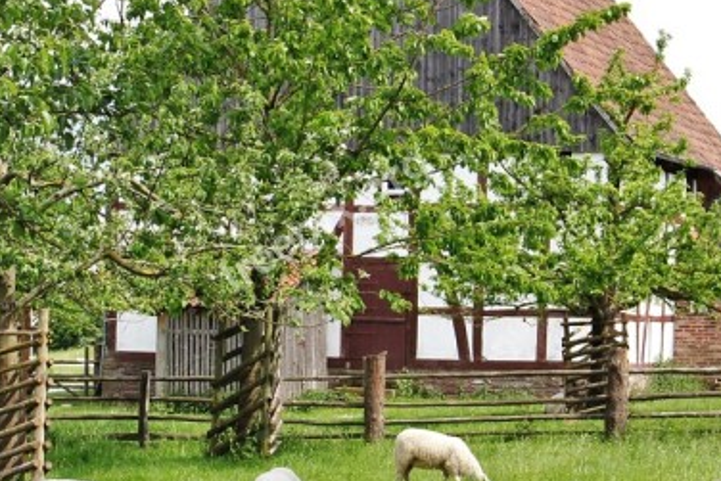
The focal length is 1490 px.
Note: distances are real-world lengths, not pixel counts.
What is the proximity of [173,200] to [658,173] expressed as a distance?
32.0ft

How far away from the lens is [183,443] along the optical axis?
20201 mm

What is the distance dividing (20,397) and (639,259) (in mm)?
9646

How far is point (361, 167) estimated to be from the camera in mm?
17978

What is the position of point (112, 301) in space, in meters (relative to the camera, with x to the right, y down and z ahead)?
(-3.45, 0.85, 20.70)

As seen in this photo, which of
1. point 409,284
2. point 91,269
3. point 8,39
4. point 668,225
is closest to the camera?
point 8,39

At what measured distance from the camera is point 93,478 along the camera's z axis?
16164 mm

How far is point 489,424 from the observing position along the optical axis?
22.5m

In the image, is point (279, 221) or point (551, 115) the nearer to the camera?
point (279, 221)

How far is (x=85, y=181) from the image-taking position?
14.8m

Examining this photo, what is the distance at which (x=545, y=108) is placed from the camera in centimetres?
2677

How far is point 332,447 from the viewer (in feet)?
62.8

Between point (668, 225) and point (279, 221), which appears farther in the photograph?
point (668, 225)

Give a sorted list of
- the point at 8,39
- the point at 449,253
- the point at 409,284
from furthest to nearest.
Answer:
the point at 409,284, the point at 449,253, the point at 8,39

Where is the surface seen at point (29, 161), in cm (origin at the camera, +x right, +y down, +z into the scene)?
(-321, -76, 1452)

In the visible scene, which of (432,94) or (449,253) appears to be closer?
(449,253)

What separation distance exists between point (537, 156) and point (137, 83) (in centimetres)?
695

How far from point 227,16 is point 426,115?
9.45ft

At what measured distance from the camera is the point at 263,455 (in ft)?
60.3

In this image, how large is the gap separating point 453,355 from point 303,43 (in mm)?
10441

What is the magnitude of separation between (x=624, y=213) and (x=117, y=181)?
9.80 meters

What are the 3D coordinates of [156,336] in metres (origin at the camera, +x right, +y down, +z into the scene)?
(-4.10, 1.93, 29.88)

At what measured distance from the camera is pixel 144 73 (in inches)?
622
